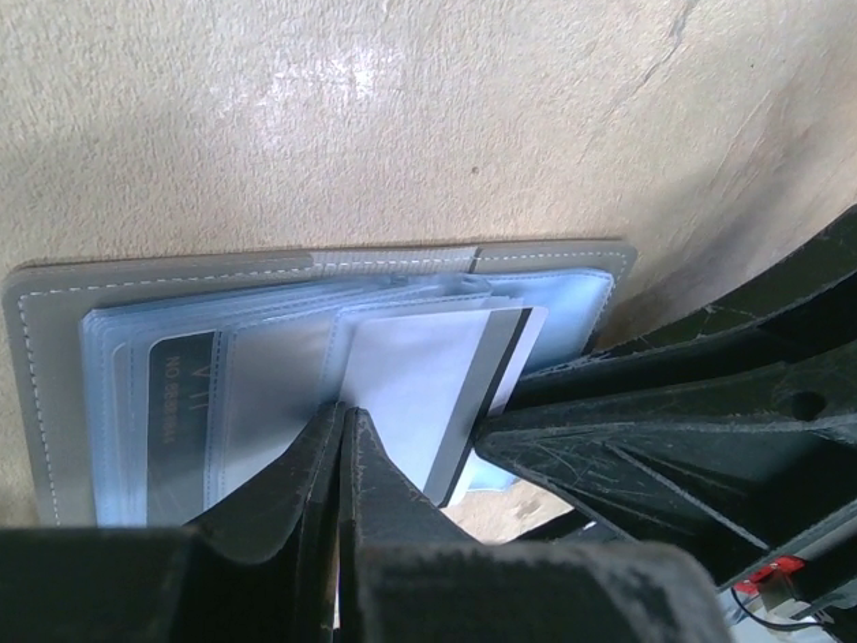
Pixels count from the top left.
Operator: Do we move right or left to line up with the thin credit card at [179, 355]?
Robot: left
